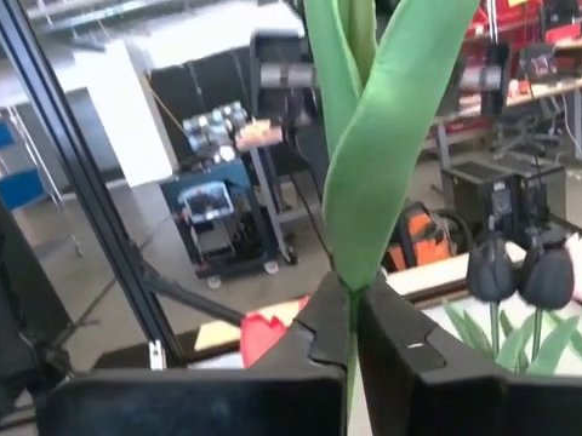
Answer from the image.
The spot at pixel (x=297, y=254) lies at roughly 299.7 cm from the camera.
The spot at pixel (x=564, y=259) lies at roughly 24.5 cm from the camera.
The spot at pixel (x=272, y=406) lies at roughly 3.5 cm from the camera.
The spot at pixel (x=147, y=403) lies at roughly 3.6 cm from the camera.
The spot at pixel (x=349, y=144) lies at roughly 9.2 cm from the camera.
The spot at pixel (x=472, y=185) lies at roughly 215.4 cm from the camera.
